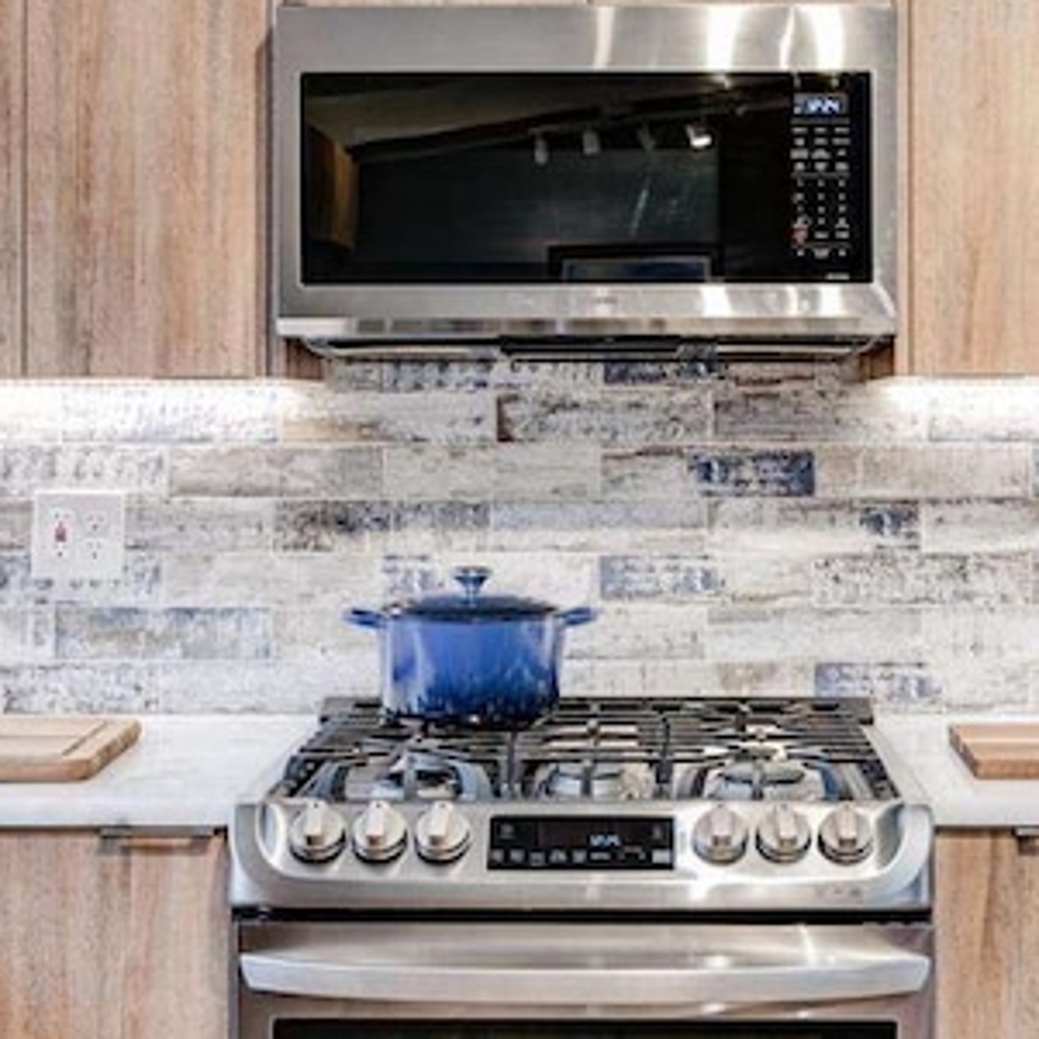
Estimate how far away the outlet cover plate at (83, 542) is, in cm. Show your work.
Edges: (31, 536), (125, 536)
Real span ≈ 14.5 cm
Span in pixels = 125 - 31 = 94 px
Focal length ≈ 1590 px
Depth = focal length · real span / span in pixels = 1590 · 14.5 / 94 = 245.3 cm
